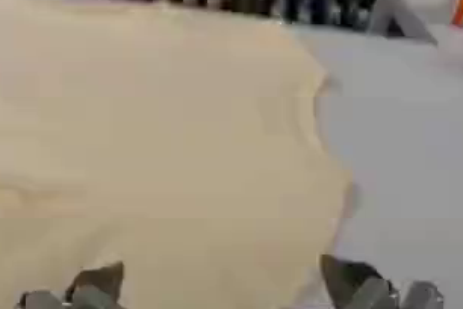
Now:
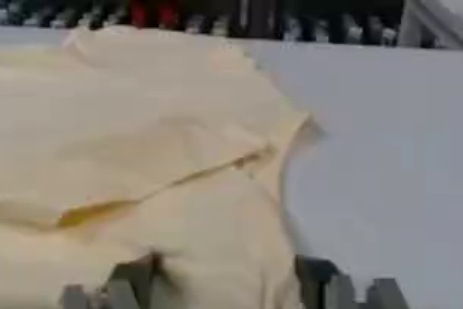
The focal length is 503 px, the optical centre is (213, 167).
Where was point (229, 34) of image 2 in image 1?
[223, 5]
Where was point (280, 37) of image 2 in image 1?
[268, 12]
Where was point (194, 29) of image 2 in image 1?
out of view
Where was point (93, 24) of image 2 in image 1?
out of view
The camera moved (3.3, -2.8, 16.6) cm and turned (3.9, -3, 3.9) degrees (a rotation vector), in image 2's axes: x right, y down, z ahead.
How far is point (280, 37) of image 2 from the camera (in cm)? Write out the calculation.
Same point in image 1: (268, 12)
Lens distortion: small
With the camera's turn undone = (268, 12) rotated by (-3.9, 3, -3.9) degrees = (284, 44)
Shift in y = 44 - 37 = 7 px, too small to triangulate
Estimated depth ≈ 127.8 cm
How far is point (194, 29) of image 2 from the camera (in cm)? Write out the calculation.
Same point in image 1: out of view, so can't triangulate
Estimated depth ≈ 130.6 cm
